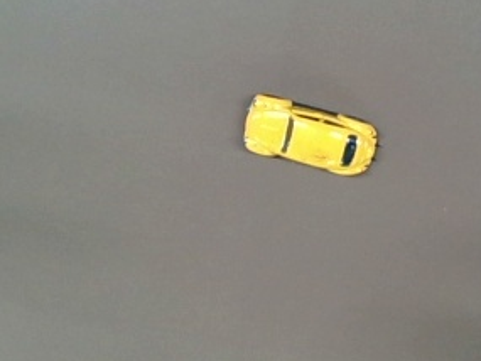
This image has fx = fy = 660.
1. Would a ruler show the yellow beetle car seen at (308, 135) as wider than 2.5 centimeters? Answer yes or no.
yes
2. Can you estimate how long the yellow beetle car seen at (308, 135) is in centimeters? Round it.
10
